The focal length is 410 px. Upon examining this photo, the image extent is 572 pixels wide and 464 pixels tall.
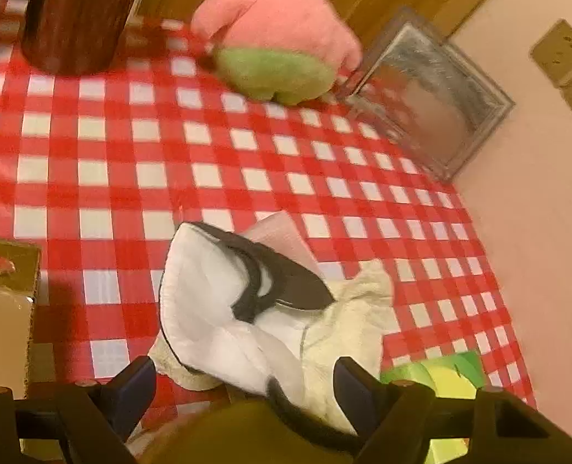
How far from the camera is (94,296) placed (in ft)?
0.893

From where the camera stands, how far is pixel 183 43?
47.8 centimetres

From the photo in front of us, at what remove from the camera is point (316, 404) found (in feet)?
0.841

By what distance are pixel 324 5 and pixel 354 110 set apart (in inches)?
7.00

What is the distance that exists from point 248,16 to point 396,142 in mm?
298

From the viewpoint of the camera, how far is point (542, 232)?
512 millimetres

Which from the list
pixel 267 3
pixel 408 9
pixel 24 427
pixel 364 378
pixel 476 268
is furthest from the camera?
pixel 476 268

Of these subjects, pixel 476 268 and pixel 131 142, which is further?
pixel 476 268

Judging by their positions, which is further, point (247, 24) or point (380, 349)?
point (247, 24)

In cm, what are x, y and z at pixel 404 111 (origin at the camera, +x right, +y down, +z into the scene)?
(17.6, -17.8, 56.8)

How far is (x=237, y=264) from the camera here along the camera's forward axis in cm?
25.8

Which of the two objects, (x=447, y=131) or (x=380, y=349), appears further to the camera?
(x=447, y=131)

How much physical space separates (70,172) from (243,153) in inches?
7.06

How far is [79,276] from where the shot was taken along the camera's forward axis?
0.273 meters

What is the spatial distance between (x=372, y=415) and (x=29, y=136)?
13.81 inches

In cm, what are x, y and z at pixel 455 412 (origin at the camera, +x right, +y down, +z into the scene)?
(3.9, 3.9, 8.0)

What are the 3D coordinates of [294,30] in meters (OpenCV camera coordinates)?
(0.013, -0.220, 0.409)

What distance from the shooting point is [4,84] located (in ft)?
1.034

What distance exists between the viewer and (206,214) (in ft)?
1.180

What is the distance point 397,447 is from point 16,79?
1.423 feet

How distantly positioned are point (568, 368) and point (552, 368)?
0.086 ft

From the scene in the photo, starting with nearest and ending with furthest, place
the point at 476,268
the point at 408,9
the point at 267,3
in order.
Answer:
the point at 267,3 < the point at 408,9 < the point at 476,268

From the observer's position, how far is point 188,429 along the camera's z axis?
0.452ft
